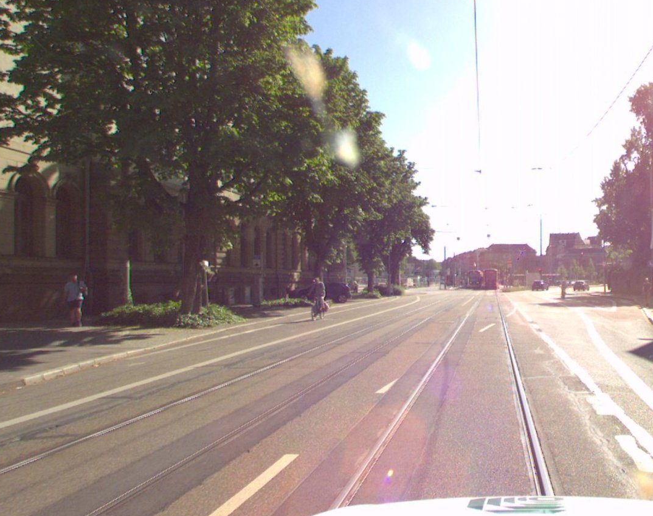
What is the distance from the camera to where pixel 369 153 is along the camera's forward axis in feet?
124

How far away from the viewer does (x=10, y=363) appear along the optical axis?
47.6ft

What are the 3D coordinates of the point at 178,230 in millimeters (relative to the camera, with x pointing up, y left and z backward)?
(936, 4685, -23253)

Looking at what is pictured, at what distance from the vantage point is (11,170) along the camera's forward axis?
22.8 meters

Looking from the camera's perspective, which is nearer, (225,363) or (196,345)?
(225,363)

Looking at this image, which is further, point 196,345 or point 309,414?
point 196,345

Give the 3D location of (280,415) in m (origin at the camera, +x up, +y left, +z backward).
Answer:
(-1.80, 0.43, -7.22)

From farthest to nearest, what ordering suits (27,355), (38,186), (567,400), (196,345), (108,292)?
(108,292)
(38,186)
(196,345)
(27,355)
(567,400)

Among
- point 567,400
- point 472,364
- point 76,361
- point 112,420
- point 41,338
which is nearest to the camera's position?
point 567,400

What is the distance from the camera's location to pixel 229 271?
40821 mm

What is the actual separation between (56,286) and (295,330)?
37.3 feet

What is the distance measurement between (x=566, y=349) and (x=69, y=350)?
12087 mm

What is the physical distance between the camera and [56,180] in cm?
2792

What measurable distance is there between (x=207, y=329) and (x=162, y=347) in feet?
16.9

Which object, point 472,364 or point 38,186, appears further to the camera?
point 38,186

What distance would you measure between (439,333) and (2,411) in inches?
408

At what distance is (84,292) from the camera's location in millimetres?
23527

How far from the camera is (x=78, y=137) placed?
812 inches

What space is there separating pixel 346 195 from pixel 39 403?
28.0m

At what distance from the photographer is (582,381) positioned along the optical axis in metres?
7.93

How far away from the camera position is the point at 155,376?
11463 millimetres

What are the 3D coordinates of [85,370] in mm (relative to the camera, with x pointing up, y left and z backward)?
(-2258, 4505, -13892)

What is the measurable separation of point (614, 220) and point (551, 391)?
60683 mm
